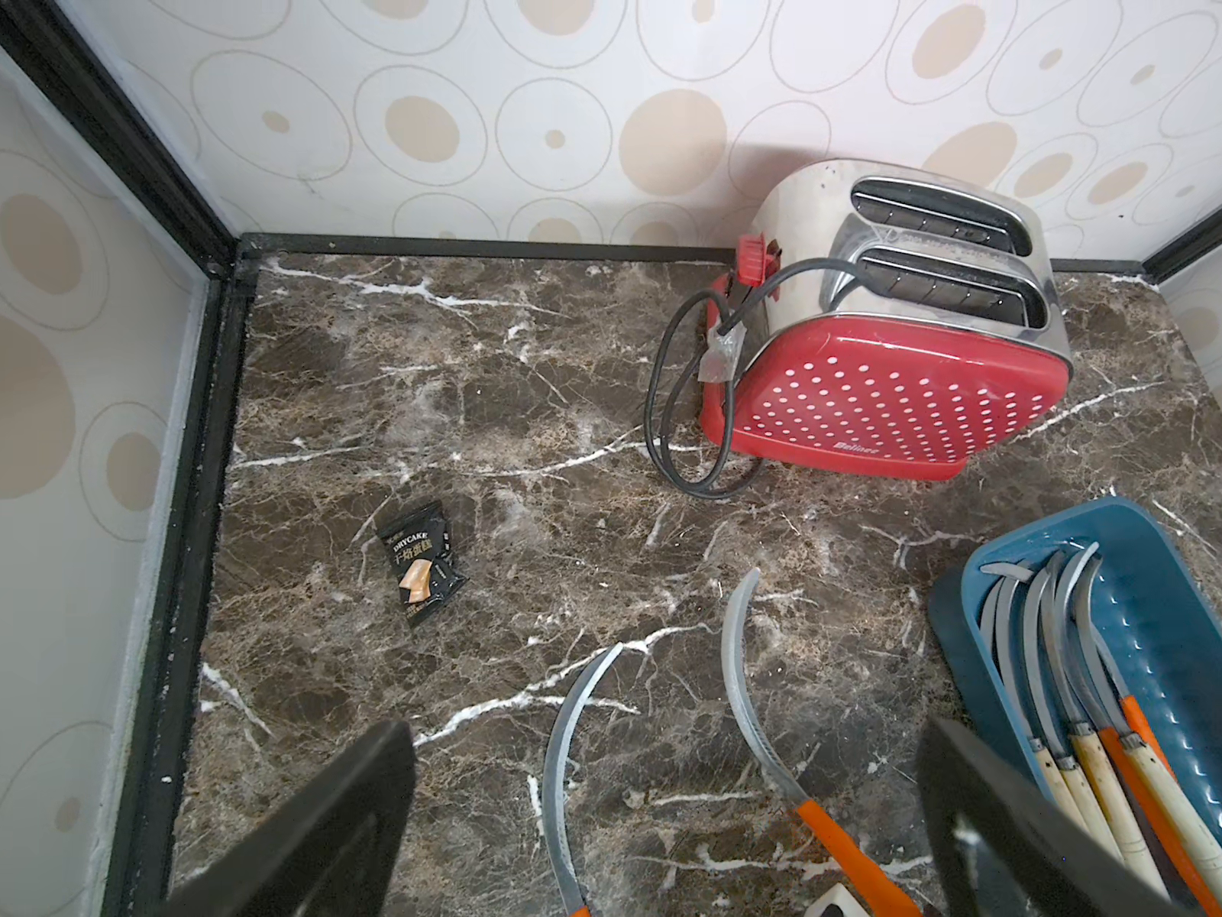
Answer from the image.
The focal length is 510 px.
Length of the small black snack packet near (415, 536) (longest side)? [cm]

8 centimetres

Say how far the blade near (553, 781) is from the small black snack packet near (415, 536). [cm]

20 centimetres

